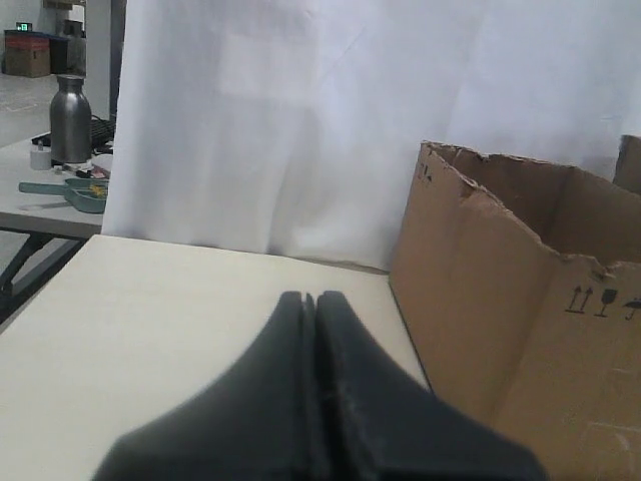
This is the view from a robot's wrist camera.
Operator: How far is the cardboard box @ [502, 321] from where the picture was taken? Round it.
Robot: 34 cm
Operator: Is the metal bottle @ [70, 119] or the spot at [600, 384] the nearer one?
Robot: the spot at [600, 384]
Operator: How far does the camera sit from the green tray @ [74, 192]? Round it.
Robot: 64 cm
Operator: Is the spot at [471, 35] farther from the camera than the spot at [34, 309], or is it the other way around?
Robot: the spot at [471, 35]
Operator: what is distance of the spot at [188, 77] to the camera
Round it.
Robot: 56 cm
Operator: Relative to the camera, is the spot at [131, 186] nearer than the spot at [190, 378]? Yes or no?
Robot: no
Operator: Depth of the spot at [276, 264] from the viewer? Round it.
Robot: 65 cm
